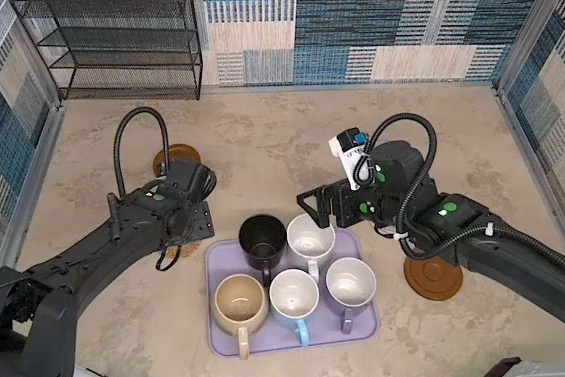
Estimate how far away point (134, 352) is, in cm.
82.7
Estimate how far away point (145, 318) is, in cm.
86.7
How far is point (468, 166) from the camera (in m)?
1.072
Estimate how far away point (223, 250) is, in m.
0.936
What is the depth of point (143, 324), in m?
0.857
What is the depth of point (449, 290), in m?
0.879
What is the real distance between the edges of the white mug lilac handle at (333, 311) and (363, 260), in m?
0.106
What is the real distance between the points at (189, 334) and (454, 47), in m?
0.912
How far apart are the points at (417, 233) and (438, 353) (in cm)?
35.8
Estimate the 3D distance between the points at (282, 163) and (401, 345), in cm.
44.2
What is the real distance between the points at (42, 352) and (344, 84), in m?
0.996
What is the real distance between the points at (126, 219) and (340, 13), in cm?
73.7
